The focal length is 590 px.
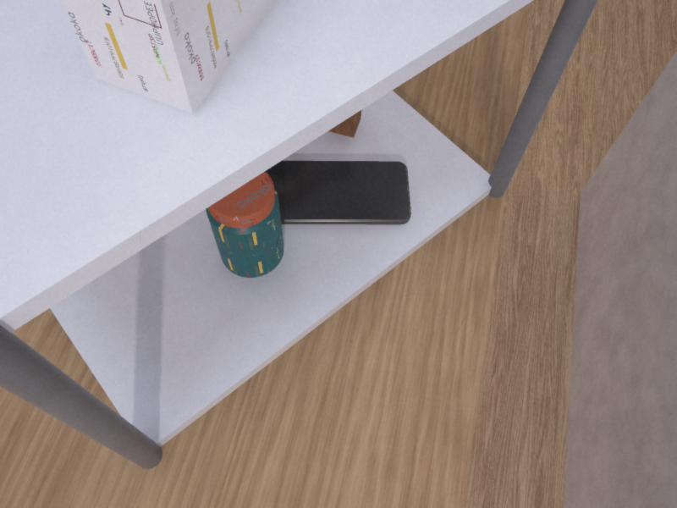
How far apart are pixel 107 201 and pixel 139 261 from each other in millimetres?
297

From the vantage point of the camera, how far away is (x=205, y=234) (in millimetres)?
569

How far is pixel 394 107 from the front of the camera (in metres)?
0.652

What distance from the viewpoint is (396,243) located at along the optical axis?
0.569 meters

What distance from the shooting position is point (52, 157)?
0.281 metres

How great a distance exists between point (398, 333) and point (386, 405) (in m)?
0.068

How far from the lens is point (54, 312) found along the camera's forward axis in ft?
1.728

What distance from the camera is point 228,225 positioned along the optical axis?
466 mm

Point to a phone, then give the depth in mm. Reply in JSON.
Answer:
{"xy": [342, 192], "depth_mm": 586}

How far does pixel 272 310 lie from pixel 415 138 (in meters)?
0.248

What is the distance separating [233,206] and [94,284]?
0.579 feet

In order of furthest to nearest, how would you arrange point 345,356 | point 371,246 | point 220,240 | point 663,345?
point 663,345
point 371,246
point 345,356
point 220,240

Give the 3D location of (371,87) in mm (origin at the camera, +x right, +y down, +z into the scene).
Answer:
(17, -88, 308)

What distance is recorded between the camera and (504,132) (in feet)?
2.154

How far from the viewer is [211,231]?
571 mm

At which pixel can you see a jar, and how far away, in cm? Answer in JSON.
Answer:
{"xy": [249, 228], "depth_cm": 47.1}

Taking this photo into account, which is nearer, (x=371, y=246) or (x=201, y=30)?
(x=201, y=30)

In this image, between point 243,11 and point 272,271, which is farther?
point 272,271

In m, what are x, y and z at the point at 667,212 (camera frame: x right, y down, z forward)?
(0.570, -0.071, 1.014)
